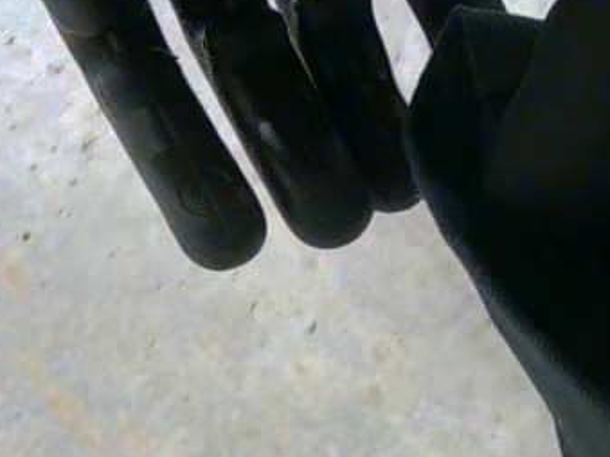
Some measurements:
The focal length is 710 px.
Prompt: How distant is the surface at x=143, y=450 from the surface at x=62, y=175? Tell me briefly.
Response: Close to 275mm.

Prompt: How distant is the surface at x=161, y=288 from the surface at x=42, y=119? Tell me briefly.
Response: Close to 209mm.

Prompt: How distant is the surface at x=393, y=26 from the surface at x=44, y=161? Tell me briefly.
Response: Close to 369mm.

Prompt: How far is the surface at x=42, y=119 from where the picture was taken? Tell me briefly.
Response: It's 738mm away.

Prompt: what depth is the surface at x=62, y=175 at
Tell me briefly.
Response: It's roughly 724mm from the lens.

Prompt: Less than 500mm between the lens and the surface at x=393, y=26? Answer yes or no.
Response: no

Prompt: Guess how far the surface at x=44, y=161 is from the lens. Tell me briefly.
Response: Depth: 729mm.

